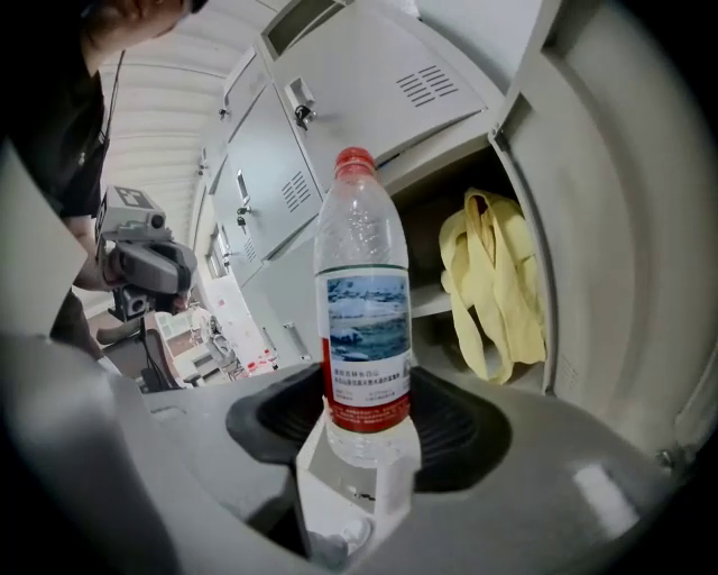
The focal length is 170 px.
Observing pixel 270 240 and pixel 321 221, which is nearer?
pixel 321 221

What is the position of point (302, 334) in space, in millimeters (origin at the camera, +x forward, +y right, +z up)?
(398, -148, -125)

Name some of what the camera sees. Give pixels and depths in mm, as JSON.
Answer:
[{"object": "bottle", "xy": [365, 316], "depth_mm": 85}, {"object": "yellow cloth", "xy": [489, 280], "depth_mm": 241}]

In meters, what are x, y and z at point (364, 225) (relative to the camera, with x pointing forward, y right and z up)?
(0.093, 0.001, 0.033)

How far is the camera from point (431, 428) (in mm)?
66

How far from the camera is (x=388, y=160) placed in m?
0.212

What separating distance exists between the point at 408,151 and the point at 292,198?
246 mm

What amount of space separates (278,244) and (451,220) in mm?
387

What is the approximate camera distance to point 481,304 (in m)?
0.253

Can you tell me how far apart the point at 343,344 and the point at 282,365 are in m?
0.693

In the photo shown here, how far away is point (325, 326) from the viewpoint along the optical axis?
0.299ft

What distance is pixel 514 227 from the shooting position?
216 mm

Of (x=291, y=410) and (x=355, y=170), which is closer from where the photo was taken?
(x=291, y=410)

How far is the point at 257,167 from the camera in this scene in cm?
34.3

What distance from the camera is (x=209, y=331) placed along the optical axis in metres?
2.469

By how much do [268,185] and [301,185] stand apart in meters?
0.112

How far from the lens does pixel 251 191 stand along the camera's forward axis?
14.65 inches

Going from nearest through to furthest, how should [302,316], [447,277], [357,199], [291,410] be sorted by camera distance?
[291,410]
[357,199]
[447,277]
[302,316]
